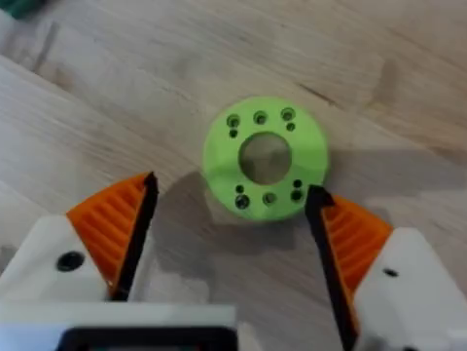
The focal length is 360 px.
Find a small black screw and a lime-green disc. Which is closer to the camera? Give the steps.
Small black screw: at (71, 259), depth ≈ 14.0 cm
Lime-green disc: at (259, 115), depth ≈ 25.3 cm
Comparison: 14.0 < 25.3
Closer to the camera: small black screw
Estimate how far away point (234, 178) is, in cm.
24.8
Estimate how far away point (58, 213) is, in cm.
28.4
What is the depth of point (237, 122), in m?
0.26
